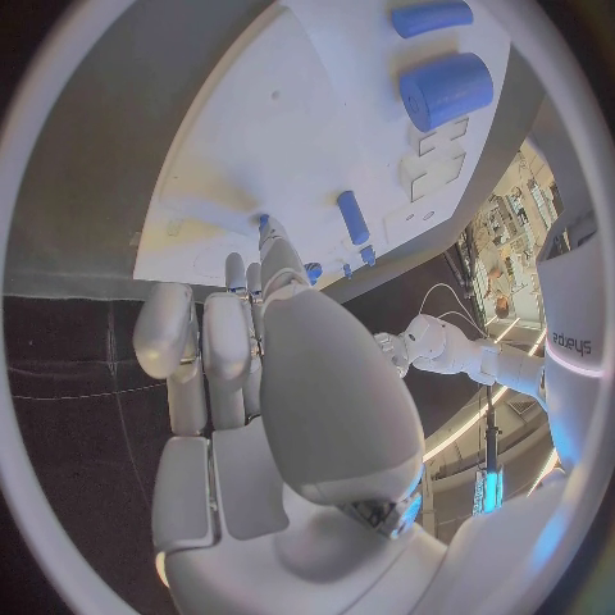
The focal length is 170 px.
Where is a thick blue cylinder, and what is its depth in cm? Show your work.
Position in the image: (355, 223)
Endpoints: (343, 192), (362, 242)
Span in the image = sqrt((362 - 343)^2 + (242 - 192)^2) = 53 px
Actual span ≈ 4.1 cm
Depth = focal length * actual span / span in the image = 170 * 4.1 / 53 = 13.2 cm
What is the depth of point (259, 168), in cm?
10.5
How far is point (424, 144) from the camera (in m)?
0.097
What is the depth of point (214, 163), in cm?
8.7
